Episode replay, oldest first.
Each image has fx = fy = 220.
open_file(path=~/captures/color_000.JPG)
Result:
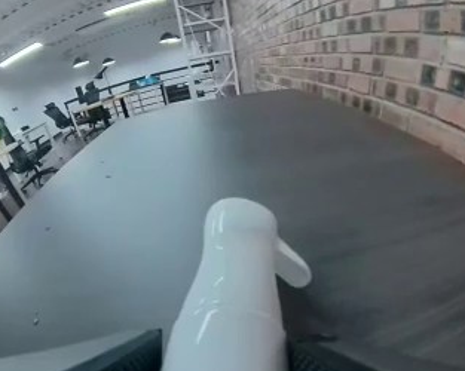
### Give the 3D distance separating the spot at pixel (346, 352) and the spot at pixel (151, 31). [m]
6.323 meters

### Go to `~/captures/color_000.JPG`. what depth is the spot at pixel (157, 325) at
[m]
0.136 meters

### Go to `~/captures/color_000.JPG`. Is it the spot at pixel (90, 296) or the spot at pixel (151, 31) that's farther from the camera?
The spot at pixel (151, 31)

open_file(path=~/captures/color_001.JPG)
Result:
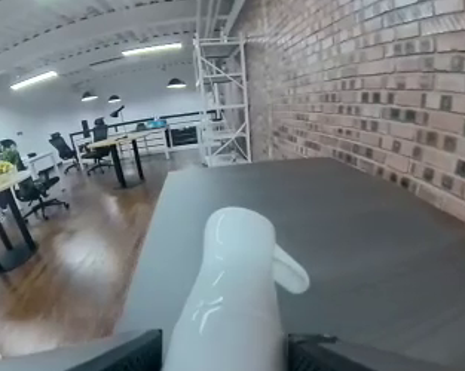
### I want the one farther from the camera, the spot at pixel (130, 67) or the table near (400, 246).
The spot at pixel (130, 67)

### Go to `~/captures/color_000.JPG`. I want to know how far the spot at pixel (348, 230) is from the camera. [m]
0.199 meters

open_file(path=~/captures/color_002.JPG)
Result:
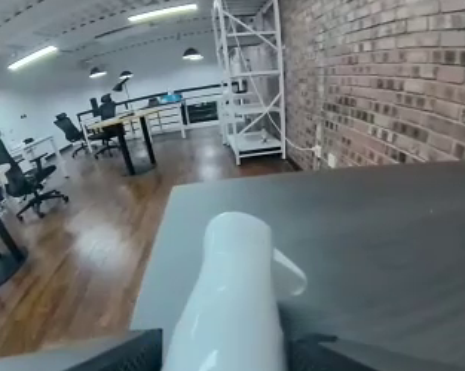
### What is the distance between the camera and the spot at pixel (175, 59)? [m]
4.983 meters

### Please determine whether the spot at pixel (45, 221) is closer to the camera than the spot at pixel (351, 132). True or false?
False

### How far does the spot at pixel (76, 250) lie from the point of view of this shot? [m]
1.509 meters

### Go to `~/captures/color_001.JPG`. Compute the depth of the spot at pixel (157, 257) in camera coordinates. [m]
0.405 meters

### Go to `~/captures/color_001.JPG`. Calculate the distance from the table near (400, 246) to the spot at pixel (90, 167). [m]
5.988 meters

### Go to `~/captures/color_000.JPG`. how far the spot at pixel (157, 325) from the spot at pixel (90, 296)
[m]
0.078 meters

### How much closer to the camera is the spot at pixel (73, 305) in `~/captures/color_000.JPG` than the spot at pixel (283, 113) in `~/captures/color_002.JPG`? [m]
2.423 meters

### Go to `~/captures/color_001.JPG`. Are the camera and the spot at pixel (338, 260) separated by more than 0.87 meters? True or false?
False

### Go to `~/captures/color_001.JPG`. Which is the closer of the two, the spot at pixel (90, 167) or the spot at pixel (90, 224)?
The spot at pixel (90, 224)

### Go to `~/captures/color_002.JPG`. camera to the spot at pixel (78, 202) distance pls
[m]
2.353 meters

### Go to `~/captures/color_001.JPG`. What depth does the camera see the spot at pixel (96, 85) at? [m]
4.931 meters

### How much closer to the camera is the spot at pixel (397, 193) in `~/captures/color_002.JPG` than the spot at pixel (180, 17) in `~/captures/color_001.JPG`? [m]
3.117 meters

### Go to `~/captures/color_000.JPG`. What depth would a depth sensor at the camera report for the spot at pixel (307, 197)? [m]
0.252 meters

